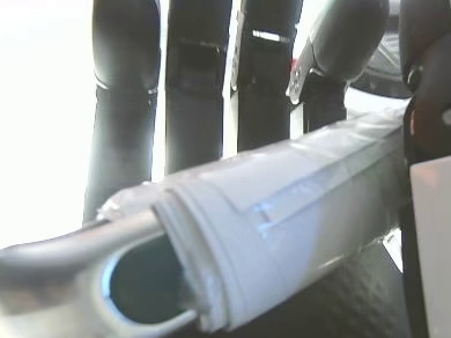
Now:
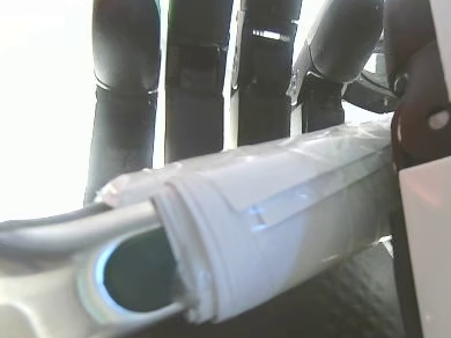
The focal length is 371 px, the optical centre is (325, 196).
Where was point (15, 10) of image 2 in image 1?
[35, 7]
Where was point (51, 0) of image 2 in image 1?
out of view
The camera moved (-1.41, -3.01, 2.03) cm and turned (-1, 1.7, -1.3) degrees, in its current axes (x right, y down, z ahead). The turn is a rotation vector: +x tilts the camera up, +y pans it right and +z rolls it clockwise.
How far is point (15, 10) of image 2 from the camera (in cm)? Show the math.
In image 1: (35, 7)
Lens distortion: too large to triangulate
Estimated depth ≈ 27.9 cm
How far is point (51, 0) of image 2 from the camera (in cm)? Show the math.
In image 1: out of view, so can't triangulate
Estimated depth ≈ 27.2 cm
